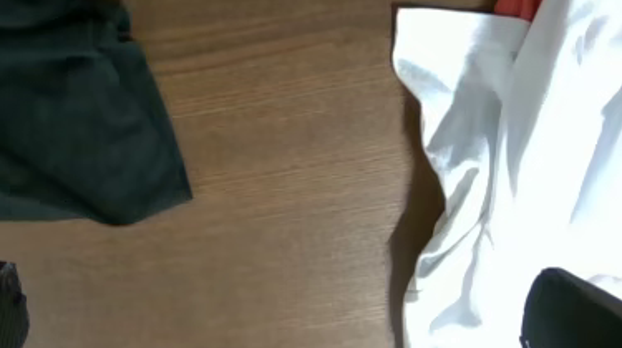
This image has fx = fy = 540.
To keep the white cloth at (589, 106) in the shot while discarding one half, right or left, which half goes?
left

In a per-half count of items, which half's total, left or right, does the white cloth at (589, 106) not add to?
left

